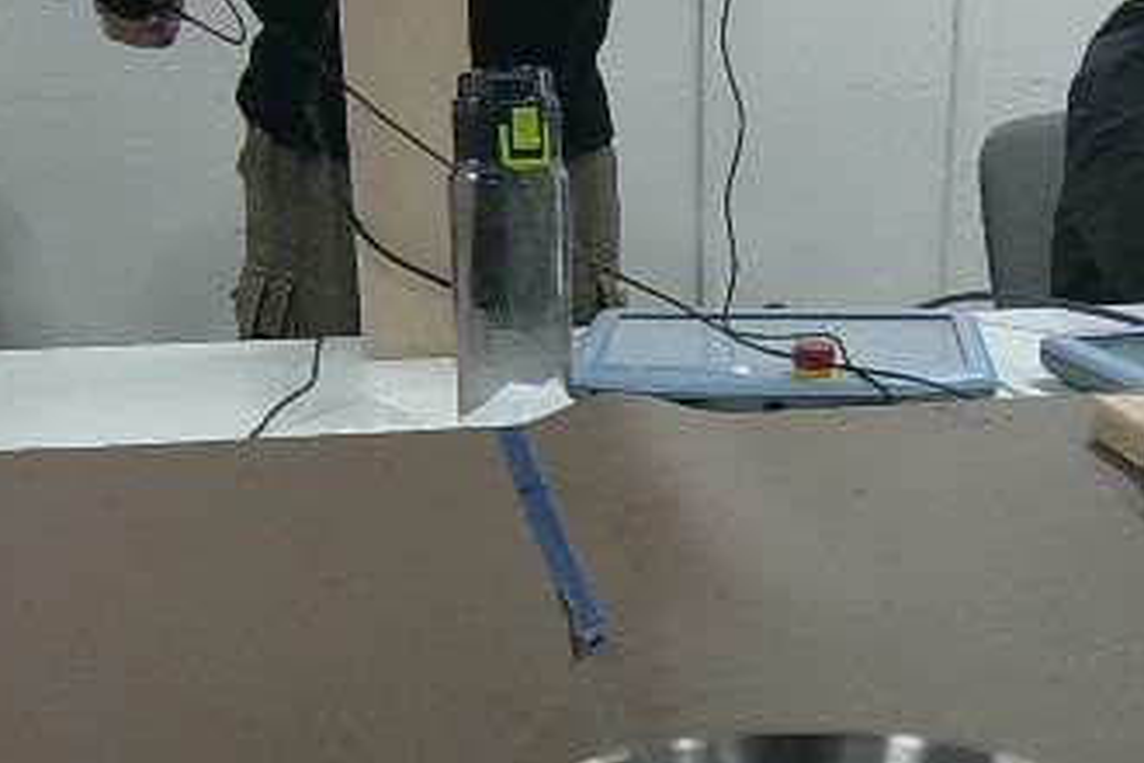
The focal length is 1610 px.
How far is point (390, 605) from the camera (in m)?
0.498
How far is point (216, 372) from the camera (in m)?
1.235
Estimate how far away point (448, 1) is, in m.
1.207
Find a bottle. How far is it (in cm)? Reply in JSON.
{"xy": [507, 195], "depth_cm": 89.6}
